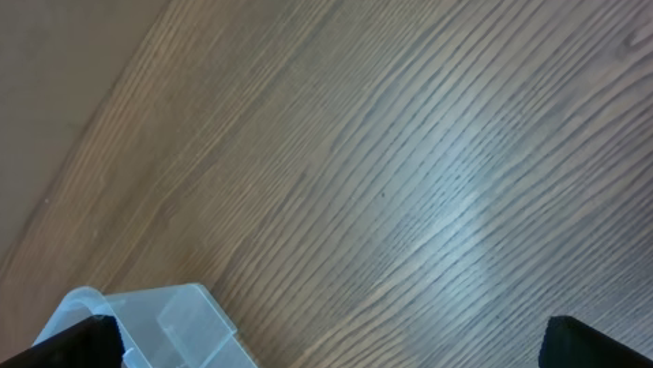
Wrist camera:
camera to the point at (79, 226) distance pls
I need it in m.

~0.537 metres

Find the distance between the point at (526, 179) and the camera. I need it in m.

~0.336 metres

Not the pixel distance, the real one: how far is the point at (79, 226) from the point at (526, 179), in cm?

~50.0 centimetres

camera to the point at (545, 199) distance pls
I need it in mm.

~331 millimetres

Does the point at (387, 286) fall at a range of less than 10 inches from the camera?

No

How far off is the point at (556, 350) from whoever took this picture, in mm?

~88 millimetres

